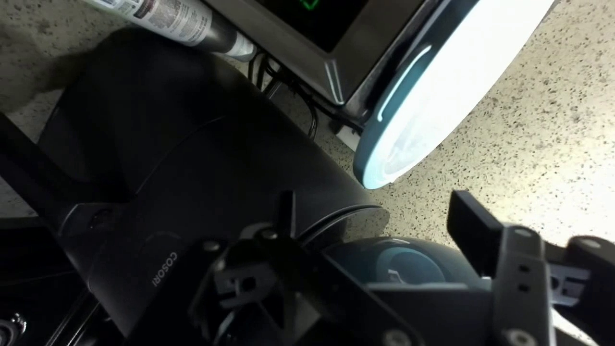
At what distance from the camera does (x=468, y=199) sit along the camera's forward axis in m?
0.150

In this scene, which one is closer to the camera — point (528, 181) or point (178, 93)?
point (178, 93)

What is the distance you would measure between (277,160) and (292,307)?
217 millimetres

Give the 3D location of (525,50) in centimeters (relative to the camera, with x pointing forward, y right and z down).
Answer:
(45.0, 27.5, -15.7)

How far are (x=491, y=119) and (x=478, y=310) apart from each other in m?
0.434

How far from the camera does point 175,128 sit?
0.305m

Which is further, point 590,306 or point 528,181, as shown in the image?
point 528,181

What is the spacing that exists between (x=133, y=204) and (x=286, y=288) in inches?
9.75

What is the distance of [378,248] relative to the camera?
0.951ft

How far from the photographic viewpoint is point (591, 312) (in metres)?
0.113

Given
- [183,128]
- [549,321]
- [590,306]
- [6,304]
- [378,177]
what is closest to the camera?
[549,321]

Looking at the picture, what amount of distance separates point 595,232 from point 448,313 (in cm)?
44.1

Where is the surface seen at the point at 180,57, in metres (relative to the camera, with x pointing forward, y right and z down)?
(0.359, -0.132, -0.119)

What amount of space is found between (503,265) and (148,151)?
0.283 metres

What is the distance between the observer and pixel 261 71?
55.4 cm

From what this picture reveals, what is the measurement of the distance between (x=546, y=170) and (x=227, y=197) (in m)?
0.389

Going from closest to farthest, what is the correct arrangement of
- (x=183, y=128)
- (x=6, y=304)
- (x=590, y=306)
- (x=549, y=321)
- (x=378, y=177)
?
(x=549, y=321), (x=590, y=306), (x=378, y=177), (x=183, y=128), (x=6, y=304)

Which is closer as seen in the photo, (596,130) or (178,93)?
(178,93)

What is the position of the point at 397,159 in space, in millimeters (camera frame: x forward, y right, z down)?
(274, 68, -11)

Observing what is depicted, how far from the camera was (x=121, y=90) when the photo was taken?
32.5 cm

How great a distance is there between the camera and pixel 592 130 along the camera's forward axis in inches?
16.45

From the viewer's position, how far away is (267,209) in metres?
0.273

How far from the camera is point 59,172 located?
0.276 meters
